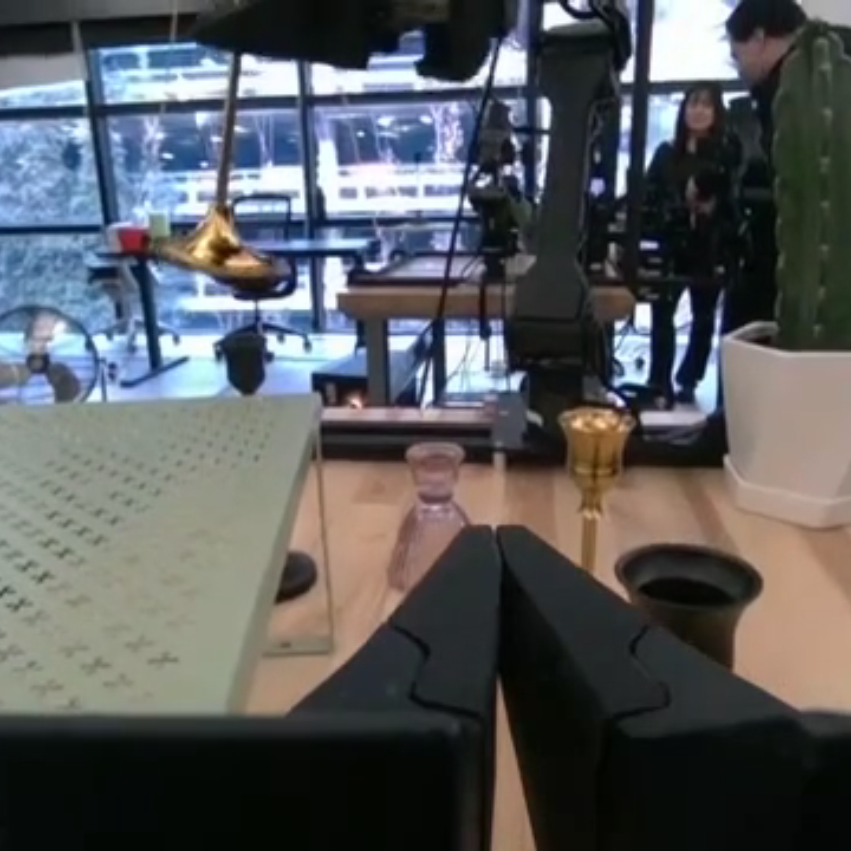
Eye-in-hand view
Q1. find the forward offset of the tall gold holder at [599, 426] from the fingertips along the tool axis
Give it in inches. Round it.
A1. 9

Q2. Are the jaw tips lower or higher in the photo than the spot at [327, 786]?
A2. higher

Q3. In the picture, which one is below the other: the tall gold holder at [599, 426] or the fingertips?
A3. the fingertips

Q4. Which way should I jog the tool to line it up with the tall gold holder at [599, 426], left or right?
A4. right

